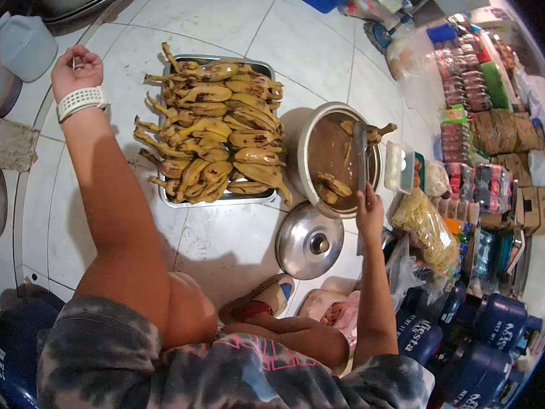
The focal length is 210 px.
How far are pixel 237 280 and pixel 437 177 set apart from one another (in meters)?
1.125

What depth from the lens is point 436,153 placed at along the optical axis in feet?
3.291

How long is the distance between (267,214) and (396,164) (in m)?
0.582

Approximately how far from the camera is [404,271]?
2.693 feet

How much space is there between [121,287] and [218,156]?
0.361 m

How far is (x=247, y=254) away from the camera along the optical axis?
0.564 meters

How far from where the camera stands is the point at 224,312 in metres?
0.543

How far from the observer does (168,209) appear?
466 mm

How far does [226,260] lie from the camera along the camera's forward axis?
0.541 m

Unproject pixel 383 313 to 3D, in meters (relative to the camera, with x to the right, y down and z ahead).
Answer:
(0.182, 0.174, 0.272)

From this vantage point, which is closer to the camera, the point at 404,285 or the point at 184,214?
the point at 184,214

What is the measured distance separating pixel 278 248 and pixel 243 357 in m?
0.454

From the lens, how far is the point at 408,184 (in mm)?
815

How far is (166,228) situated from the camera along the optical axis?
0.469 metres

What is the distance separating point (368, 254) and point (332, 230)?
1.133 feet

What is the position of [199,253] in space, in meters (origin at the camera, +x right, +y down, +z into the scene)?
(-0.189, 0.126, 0.511)

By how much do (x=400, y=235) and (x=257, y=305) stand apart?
0.705 metres

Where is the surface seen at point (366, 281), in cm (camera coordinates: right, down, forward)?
(16.7, 13.4, 32.6)

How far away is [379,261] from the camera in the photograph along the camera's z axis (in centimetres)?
32.2
